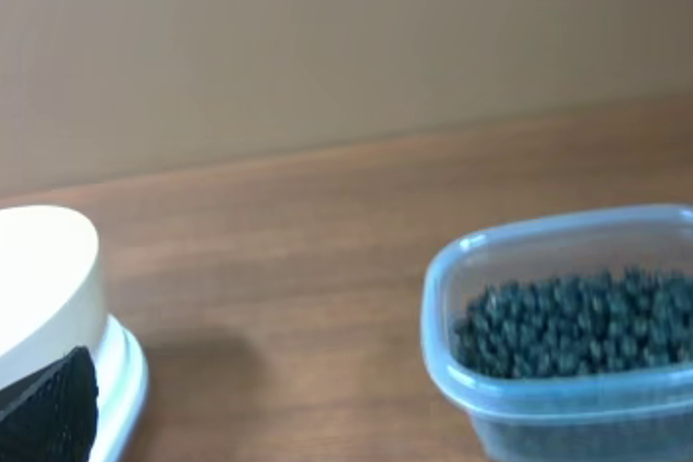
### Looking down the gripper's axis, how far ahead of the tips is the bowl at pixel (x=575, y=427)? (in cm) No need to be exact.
Around 12 centimeters.

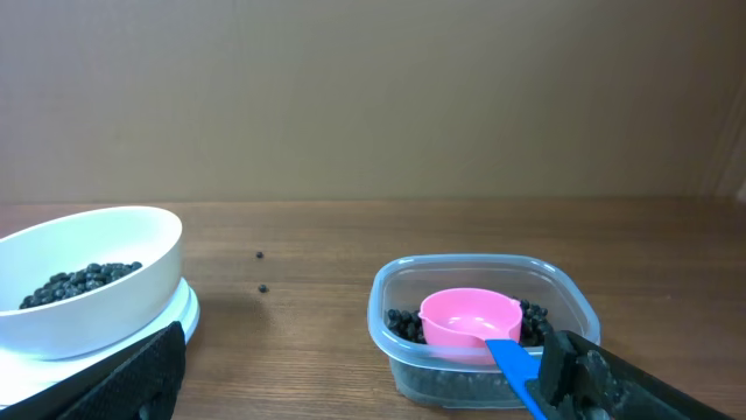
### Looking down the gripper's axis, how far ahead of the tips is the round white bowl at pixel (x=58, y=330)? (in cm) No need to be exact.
Around 13 centimeters.

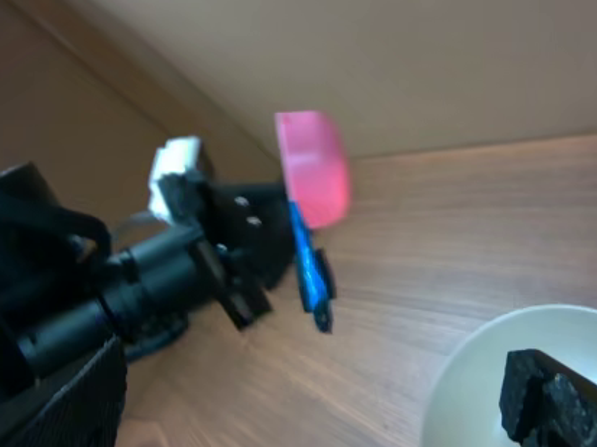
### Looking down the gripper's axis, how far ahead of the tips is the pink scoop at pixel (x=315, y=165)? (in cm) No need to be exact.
Around 17 centimeters.

